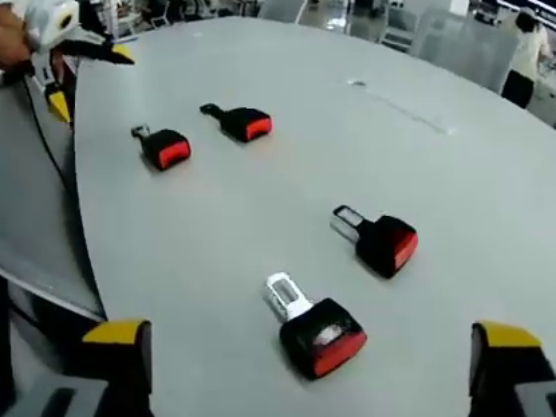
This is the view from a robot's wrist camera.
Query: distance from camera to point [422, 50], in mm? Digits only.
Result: 924
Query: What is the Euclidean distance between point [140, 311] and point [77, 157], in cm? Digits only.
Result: 30.9
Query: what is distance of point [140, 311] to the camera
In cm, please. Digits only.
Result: 21.1
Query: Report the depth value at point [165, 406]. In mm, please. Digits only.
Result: 158
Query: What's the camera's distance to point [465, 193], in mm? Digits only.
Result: 331
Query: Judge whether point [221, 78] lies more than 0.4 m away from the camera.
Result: Yes.
